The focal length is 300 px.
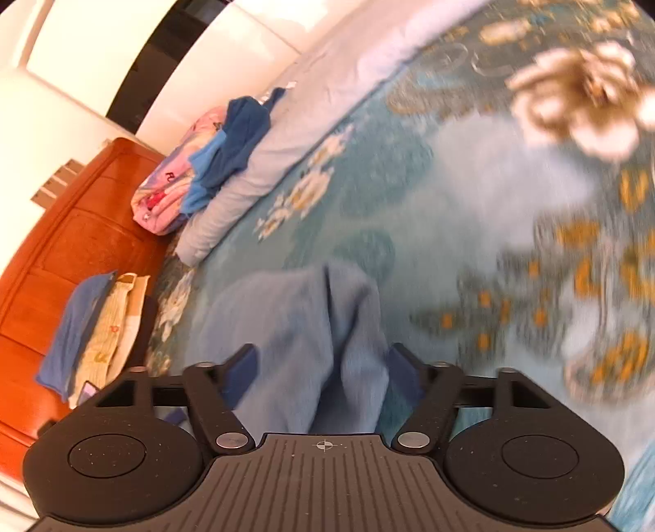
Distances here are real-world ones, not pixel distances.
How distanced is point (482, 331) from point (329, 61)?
2.224 feet

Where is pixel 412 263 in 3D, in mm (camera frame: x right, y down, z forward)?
(62, -12, 210)

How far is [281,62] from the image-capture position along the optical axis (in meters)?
1.423

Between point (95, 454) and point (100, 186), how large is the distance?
5.053 ft

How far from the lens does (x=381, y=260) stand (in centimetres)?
23.6

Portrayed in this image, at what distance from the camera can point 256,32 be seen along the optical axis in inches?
49.78

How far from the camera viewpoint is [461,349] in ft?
0.504

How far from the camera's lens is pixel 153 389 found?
77mm

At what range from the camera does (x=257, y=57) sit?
1379 mm

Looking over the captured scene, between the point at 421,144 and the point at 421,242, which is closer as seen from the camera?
the point at 421,242

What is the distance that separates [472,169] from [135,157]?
5.752ft

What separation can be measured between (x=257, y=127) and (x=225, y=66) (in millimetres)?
1330

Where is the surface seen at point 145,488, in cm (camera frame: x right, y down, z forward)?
(-3.2, 3.7, 3.8)

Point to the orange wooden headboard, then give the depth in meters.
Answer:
(61,253), 0.825 meters

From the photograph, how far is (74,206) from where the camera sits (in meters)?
0.958

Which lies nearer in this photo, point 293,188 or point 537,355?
point 537,355

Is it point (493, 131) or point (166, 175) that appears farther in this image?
point (166, 175)

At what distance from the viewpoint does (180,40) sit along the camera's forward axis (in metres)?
1.213
